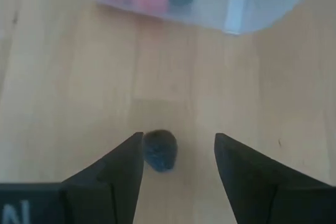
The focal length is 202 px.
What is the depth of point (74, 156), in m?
0.144
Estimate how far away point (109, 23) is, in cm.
16.6
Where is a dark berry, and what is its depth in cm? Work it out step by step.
Position in the image: (160, 149)
Edges: (160, 129), (160, 172)
Size in the image = 172 − 129 = 43 px
Real size ≈ 2.9 cm
Distance = focal length × real size / size in the image = 202 × 2.9 / 43 = 13.6 cm
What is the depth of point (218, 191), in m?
0.141
